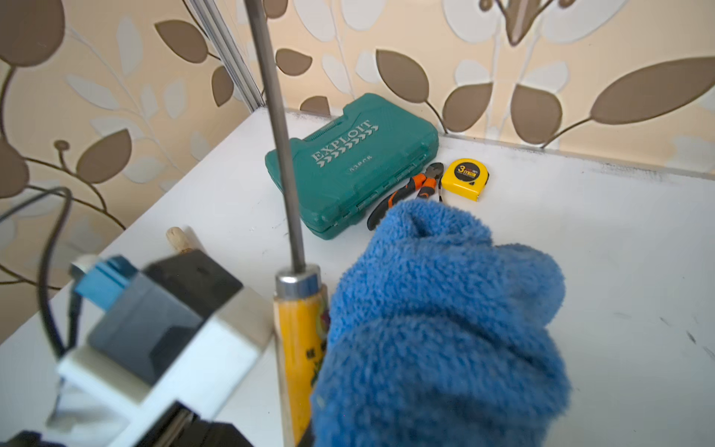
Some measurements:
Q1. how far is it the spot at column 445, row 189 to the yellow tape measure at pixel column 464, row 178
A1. Around 3.3cm.

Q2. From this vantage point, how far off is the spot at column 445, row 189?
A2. Around 38.4cm.

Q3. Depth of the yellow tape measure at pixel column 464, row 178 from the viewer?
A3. Around 36.2cm.

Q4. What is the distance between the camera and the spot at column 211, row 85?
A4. Around 60.2cm.

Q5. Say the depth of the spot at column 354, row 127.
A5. Around 43.2cm.

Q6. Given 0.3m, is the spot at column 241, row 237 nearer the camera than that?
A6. No.

